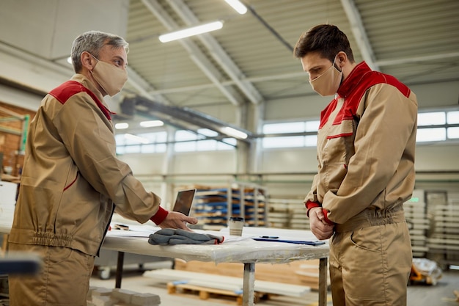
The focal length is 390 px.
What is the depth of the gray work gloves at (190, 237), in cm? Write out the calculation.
Edges: (148, 236), (223, 236)
Physical size ≈ 35.7 cm
Apparent size = 223 − 148 = 75 px
Distance from the camera = focal length × physical size / apparent size = 390 × 35.7 / 75 = 185.6 cm
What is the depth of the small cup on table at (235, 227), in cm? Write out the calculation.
Edges: (236, 216), (236, 236)
Physical size ≈ 13.6 cm
Apparent size = 236 − 216 = 20 px
Distance from the camera = focal length × physical size / apparent size = 390 × 13.6 / 20 = 265.2 cm
